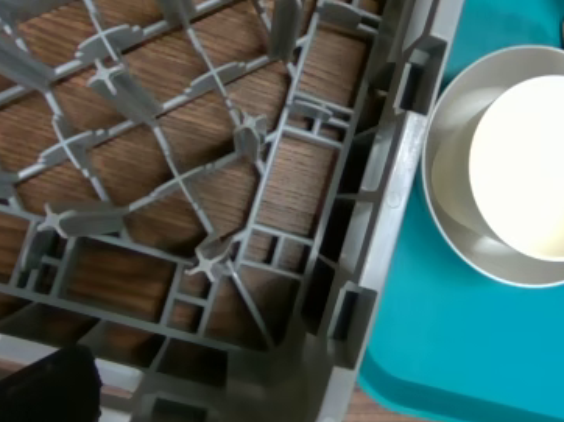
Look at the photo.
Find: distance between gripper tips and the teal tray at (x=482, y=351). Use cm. 22.0 cm.
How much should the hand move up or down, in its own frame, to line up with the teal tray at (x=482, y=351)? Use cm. 13.7 cm down.
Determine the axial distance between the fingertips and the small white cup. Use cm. 12.2 cm.
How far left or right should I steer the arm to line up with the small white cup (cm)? 8.2 cm to the right.
